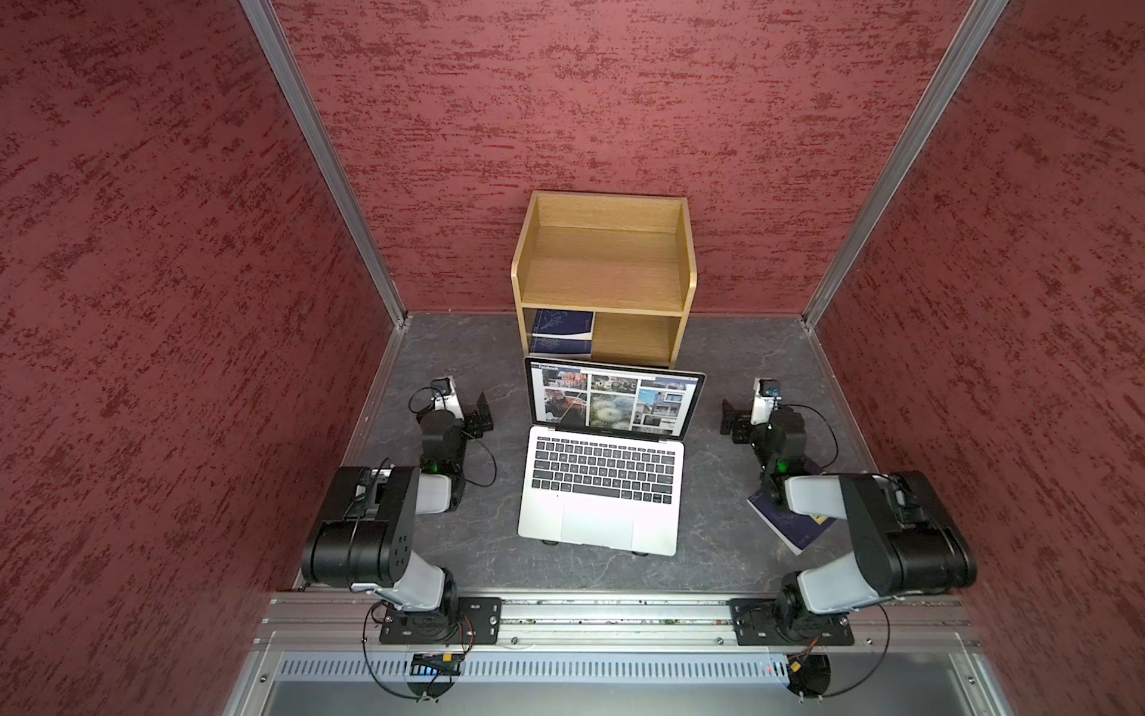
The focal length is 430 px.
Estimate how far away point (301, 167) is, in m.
0.849
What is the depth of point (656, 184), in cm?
95.9
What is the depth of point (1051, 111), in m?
0.630
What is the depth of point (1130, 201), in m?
0.543
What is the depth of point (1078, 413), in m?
0.595
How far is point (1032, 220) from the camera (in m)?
0.656
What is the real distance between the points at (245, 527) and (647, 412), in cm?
70.0
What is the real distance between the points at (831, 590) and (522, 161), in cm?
93.4
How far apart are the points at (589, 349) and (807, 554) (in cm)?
57.8
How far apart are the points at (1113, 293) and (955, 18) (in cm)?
52.7
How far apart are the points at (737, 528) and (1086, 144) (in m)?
0.784
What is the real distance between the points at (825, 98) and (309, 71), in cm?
96.4
